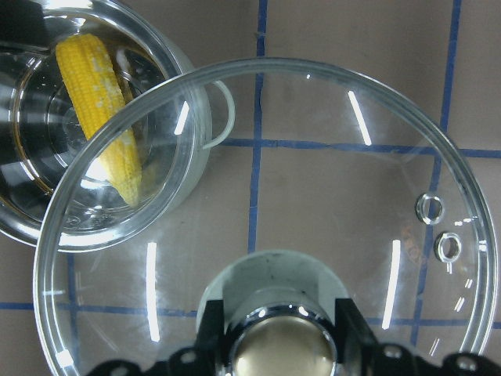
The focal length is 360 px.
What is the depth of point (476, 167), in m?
0.468
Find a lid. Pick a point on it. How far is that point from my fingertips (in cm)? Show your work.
Where the fingertips would meet: at (279, 321), depth ≈ 16.0 cm
Lid: at (331, 170), depth ≈ 46.8 cm
Ahead = object depth - fingertip depth = 46.8 - 16.0 = 30.8 cm
Right of the fingertips ≈ 8.8 cm
Down from the fingertips ≈ -8.0 cm
Total distance = √(ahead² + right² + down²) = √(30.8² + 8.8² + (-8.0)²) = 33.0 cm
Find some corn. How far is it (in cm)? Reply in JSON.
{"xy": [86, 66], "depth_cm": 35.7}
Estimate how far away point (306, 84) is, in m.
0.451
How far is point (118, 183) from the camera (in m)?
0.372
